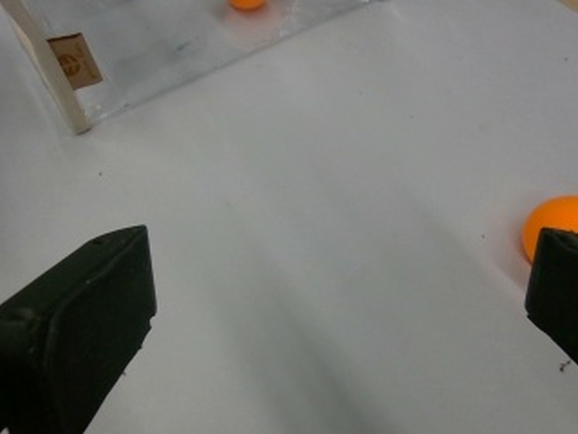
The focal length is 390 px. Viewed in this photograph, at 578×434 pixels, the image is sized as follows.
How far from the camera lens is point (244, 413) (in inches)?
6.56

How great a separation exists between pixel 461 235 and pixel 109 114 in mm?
224

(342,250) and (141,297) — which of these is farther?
(342,250)

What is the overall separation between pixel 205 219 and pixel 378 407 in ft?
0.409

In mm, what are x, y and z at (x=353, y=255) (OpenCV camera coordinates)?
(33, 20, 198)

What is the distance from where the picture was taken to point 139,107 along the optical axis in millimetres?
256

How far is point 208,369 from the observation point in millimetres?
176

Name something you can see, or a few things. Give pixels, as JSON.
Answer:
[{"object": "ball", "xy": [569, 223]}]

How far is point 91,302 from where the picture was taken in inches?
2.62

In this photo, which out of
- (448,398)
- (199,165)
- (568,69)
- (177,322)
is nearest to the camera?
(448,398)

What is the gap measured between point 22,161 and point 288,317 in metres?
0.185

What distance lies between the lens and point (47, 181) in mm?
231

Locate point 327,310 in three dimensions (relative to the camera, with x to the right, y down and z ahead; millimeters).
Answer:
(19, 44, 186)

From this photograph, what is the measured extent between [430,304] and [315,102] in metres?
0.143

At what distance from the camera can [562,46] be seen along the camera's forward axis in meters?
0.266

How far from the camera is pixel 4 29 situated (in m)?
0.300

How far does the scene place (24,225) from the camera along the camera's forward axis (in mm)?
218
